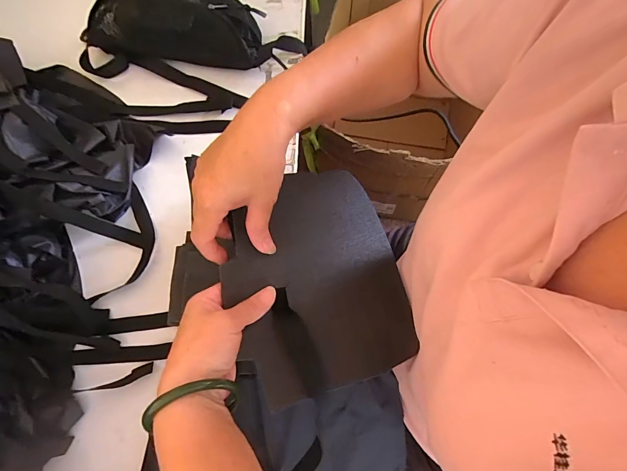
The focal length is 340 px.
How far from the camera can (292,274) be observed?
1.143ft

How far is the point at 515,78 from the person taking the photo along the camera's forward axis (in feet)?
0.738

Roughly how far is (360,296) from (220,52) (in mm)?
451

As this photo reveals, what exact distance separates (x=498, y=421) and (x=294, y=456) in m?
0.257

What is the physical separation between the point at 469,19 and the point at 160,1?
0.474 m

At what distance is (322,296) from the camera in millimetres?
360

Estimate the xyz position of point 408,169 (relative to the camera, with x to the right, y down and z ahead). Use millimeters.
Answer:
(233, -160, 836)

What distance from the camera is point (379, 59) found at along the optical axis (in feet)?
1.030

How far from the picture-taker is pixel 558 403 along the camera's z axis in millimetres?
180

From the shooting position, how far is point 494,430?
0.208m

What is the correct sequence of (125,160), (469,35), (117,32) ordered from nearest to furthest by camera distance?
(469,35), (125,160), (117,32)

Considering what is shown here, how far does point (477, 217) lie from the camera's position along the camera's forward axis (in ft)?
0.837

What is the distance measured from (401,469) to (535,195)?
1.347 feet

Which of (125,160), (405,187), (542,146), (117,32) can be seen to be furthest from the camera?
(405,187)

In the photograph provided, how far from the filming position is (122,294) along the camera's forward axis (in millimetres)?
476

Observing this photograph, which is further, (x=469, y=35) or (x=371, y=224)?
(x=371, y=224)

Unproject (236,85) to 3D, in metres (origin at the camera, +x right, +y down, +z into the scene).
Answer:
(-0.128, -0.248, 0.567)

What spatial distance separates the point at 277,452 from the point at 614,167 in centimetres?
39.9

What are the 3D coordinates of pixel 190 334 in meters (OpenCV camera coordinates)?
(-0.098, 0.079, 0.274)

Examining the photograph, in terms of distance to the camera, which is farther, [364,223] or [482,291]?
[364,223]

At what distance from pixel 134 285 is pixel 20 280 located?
0.408 feet

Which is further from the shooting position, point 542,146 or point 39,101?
point 39,101

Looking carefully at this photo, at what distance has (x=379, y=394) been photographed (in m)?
0.433
